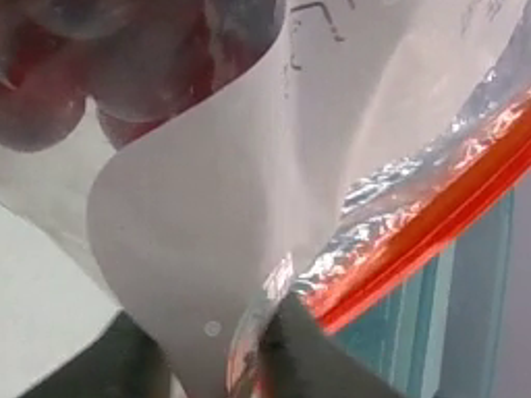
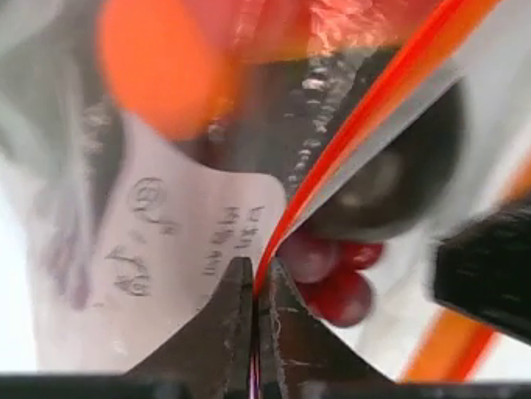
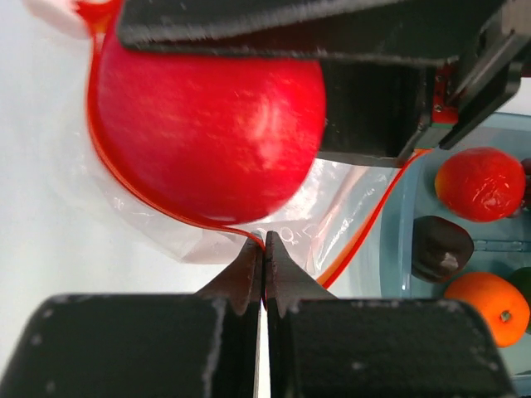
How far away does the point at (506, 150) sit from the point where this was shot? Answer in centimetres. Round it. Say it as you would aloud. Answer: thirty-six centimetres
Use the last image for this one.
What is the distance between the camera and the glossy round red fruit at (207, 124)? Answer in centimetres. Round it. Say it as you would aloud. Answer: eight centimetres
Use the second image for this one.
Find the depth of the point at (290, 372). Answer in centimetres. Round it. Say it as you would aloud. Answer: eight centimetres
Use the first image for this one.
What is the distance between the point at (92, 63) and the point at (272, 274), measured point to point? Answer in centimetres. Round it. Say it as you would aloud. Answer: four centimetres
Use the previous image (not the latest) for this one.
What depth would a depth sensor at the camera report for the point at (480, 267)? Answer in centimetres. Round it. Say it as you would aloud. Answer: ten centimetres
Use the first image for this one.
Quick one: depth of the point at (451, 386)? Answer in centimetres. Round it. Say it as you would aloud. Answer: one hundred four centimetres
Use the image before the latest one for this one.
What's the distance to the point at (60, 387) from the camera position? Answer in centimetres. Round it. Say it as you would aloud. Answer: four centimetres
